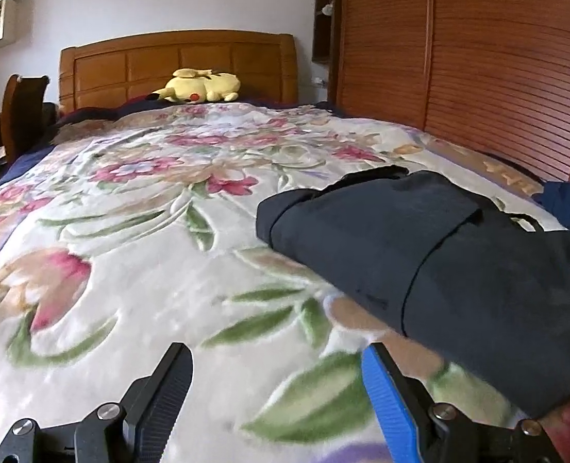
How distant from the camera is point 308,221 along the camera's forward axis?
0.292 meters

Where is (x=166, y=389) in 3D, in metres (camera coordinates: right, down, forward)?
(-0.034, 0.045, 0.078)

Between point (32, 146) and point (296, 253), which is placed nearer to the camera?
point (296, 253)

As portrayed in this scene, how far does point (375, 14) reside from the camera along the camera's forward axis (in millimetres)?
1241

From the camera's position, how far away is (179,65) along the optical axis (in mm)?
1571

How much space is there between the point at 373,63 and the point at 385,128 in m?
0.663

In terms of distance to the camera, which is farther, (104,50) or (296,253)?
(104,50)

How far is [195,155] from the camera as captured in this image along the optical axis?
710 millimetres

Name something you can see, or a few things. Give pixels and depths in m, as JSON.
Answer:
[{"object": "yellow plush toy", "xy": [202, 86], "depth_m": 1.480}, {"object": "slatted wardrobe", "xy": [465, 53], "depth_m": 0.871}, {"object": "floral blanket", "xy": [130, 212], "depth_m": 0.407}, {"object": "dark navy garment", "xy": [439, 259], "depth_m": 0.207}, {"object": "wooden headboard", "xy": [182, 58], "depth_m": 1.566}]

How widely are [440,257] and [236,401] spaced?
16.7cm

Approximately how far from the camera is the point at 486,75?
0.823 m

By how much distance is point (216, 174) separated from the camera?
56.8 cm

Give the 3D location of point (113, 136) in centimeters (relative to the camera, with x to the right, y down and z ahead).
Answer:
(-63.2, -37.5, 103.0)

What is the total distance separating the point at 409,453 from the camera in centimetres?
6.5

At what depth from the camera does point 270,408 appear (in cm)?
16.1

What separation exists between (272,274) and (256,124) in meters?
1.118

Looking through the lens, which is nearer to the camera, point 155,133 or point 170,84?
point 155,133

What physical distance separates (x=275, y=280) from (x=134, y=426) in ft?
0.751
